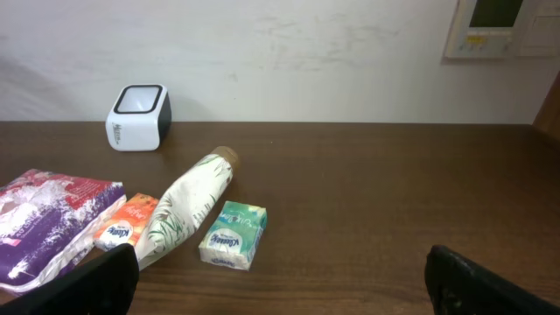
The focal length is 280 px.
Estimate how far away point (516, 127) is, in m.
0.616
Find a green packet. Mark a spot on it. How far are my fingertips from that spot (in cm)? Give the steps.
Where the fingertips would meet: at (276, 260), depth: about 9.5 cm
Green packet: at (228, 245), depth: about 28.4 cm
Ahead = object depth - fingertip depth = 28.4 - 9.5 = 18.9 cm
Right of the fingertips: about -4.9 cm
Down from the fingertips: about 5.4 cm
Total distance = sqrt(ahead^2 + right^2 + down^2) = sqrt(18.9^2 + (-4.9)^2 + 5.4^2) = 20.3 cm
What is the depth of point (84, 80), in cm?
58.9
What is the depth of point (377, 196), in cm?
40.1
